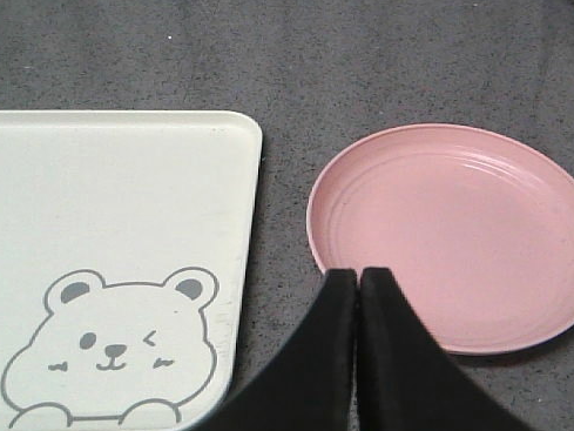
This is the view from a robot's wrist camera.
You're trying to reach the plate at pixel [492, 240]. Move left or right? Tell me briefly.
Easy: right.
Give me the range from the camera to the plate at pixel [492, 240]. Tell me briefly.
0.405 meters.
